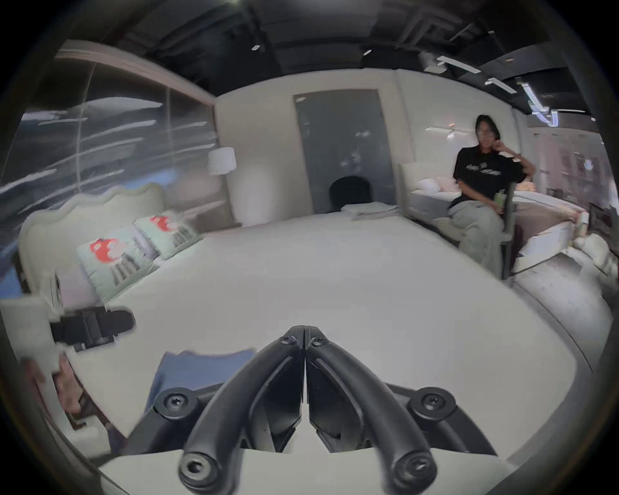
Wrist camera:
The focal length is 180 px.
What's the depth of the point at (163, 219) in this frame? about 3.3 ft
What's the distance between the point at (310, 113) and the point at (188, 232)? about 7.7 ft
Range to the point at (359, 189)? about 6.4 ft
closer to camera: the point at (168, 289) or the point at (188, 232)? the point at (168, 289)
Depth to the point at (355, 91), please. about 6.5 ft
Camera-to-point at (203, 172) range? about 6.6 ft
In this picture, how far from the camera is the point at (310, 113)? about 7.3 ft
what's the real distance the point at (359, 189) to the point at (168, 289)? about 6.4 ft
